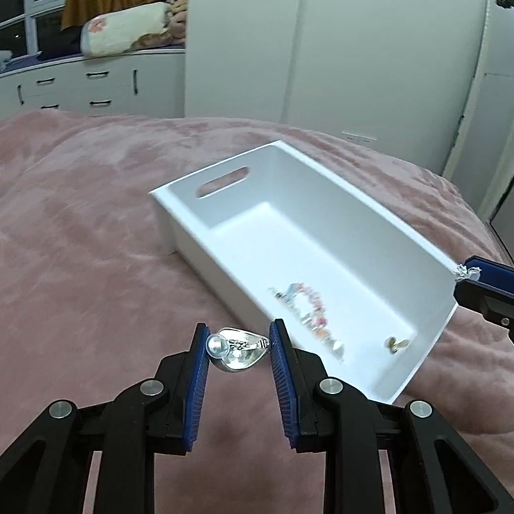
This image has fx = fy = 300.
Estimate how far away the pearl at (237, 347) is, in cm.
11.9
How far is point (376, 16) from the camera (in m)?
0.77
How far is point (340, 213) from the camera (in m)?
0.33
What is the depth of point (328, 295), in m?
0.33
